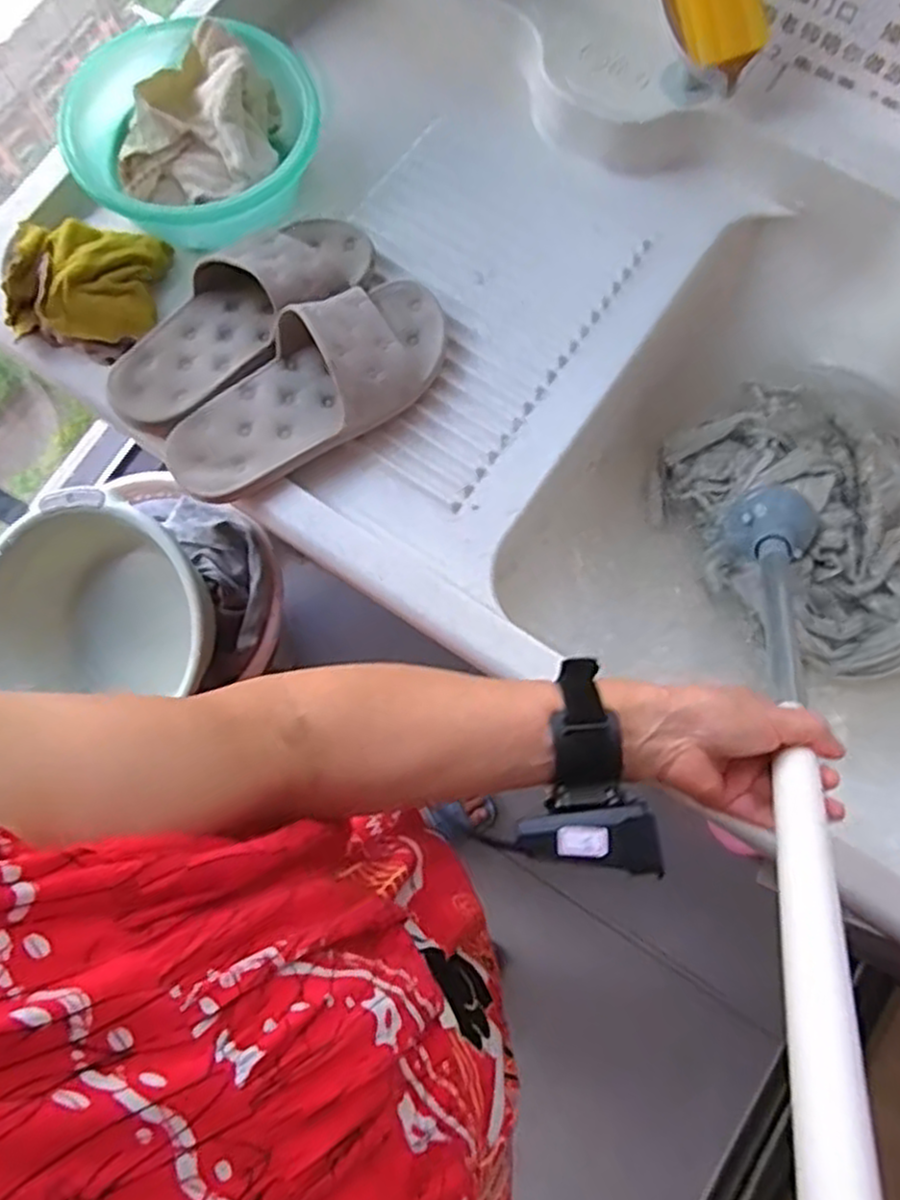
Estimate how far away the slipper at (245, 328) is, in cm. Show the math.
Edges: (119, 417), (351, 223)
True size parallel to the image plane: about 26.0 cm
Size in the image = sqrt((351 - 119)^2 + (417 - 223)^2) = 302 px
Focal length: about 750 px
Depth = focal length * true size / size in the image = 750 * 26.0 / 302 = 64.6 cm
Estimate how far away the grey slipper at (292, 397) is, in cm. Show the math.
Edges: (165, 457), (442, 312)
True size parallel to the image plane: about 25.9 cm
Size in the image = sqrt((442 - 165)^2 + (457 - 312)^2) = 313 px
Depth = focal length * true size / size in the image = 750 * 25.9 / 313 = 62.1 cm
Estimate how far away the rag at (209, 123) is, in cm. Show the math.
Edges: (204, 19), (204, 204)
True size parallel to the image plane: about 17.1 cm
Size in the image = 204 - 19 = 185 px
Depth = focal length * true size / size in the image = 750 * 17.1 / 185 = 69.3 cm
